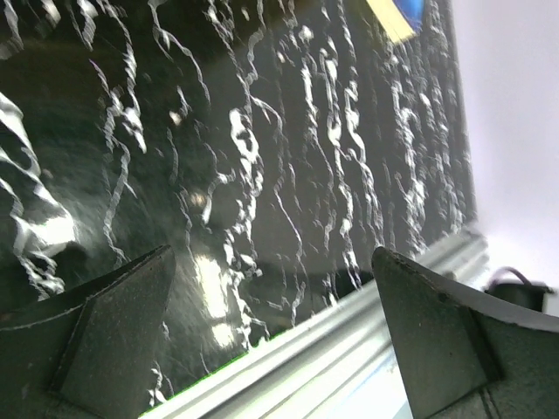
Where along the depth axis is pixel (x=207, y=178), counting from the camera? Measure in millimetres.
264 millimetres
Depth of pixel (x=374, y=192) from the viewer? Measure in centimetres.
42.8 centimetres
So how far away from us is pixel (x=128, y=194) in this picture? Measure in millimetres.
223 millimetres
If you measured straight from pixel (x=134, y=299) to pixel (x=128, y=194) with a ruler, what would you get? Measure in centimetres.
13.4 centimetres
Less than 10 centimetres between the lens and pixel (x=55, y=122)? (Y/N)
N
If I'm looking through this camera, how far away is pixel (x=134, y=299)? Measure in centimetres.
10.6 centimetres
